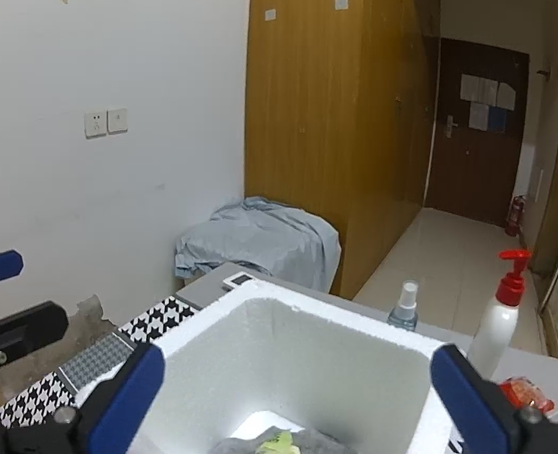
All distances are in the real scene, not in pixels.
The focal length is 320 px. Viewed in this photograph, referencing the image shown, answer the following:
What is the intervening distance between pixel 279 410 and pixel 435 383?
232mm

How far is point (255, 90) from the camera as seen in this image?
4.899 feet

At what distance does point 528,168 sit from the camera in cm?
273.4

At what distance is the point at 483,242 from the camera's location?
2663 mm

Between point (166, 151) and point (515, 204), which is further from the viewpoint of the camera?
point (515, 204)

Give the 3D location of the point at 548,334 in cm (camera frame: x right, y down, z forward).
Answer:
(156.9, 59.2, 131.0)

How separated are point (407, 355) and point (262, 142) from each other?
147.8 centimetres

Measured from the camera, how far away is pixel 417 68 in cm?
209.4

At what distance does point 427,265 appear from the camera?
88.12 inches

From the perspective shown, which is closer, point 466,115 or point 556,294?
point 556,294

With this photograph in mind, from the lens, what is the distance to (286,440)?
213mm

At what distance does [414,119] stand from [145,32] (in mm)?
2057

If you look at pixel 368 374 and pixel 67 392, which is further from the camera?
pixel 67 392

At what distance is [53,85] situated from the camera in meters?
0.760

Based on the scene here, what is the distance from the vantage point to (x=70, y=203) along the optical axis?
0.922 meters

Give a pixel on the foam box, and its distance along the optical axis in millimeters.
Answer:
[323,311], 226 millimeters

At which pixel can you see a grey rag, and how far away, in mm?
[333, 453], 214 mm

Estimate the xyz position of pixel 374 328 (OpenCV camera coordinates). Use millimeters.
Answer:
(65, 69, 206)

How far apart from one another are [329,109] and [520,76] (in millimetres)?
2893
